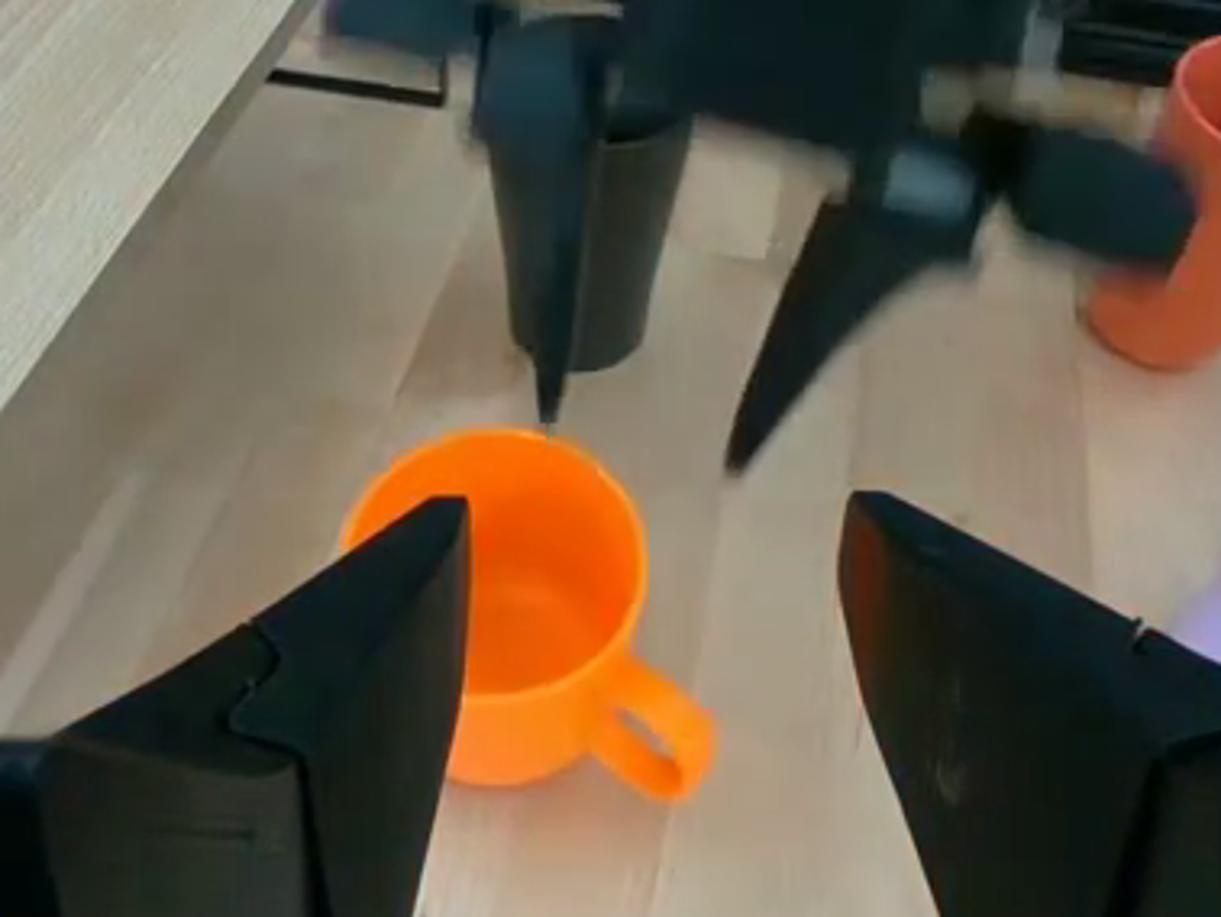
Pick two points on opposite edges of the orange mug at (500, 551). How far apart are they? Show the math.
True size: about 11.2 cm
Edge pixels: (448, 438), (595, 758)
Apparent size = sqrt((595 - 448)^2 + (758 - 438)^2) = 352 px
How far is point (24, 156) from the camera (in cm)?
31.5
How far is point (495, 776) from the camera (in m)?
0.332
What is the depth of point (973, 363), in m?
0.465
